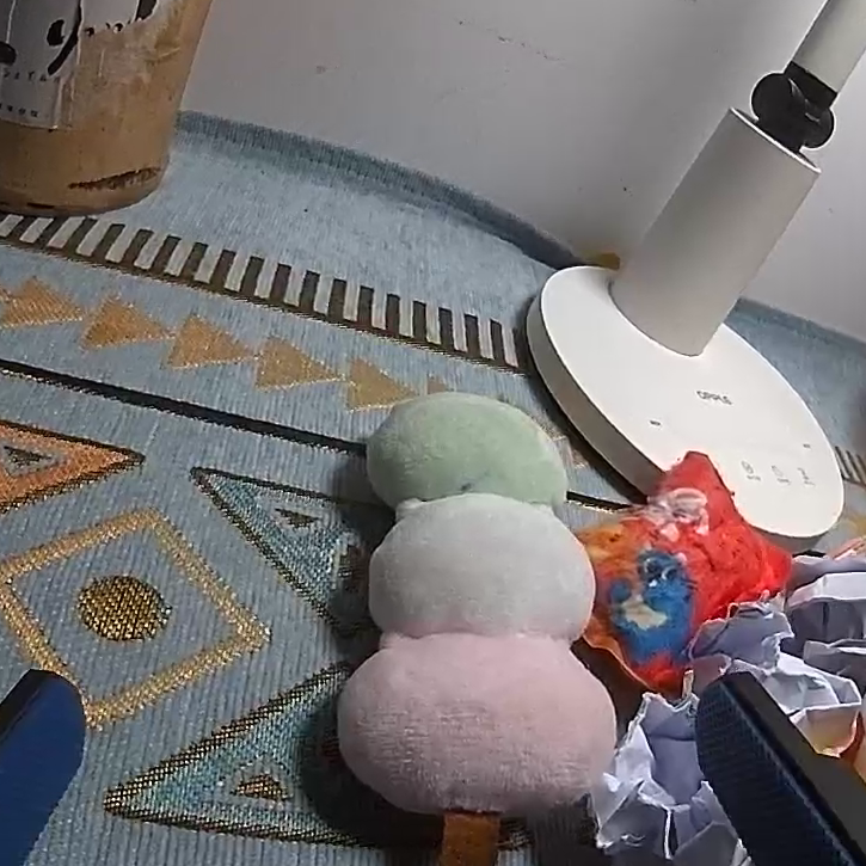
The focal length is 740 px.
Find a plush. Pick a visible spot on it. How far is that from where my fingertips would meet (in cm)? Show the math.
Where the fingertips would meet: at (383, 657), depth ~ 13.1 cm
Plush: at (470, 622), depth ~ 14.6 cm
Ahead = object depth - fingertip depth = 14.6 - 13.1 = 1.5 cm
Right of the fingertips ~ 1.8 cm
Down from the fingertips ~ -0.3 cm
Straight-line distance = sqrt(ahead**2 + right**2 + down**2) = sqrt(1.5**2 + 1.8**2 + (-0.3)**2) = 2.4 cm
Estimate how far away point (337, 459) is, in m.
0.202
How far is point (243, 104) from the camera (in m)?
0.297
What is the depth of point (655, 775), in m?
0.135
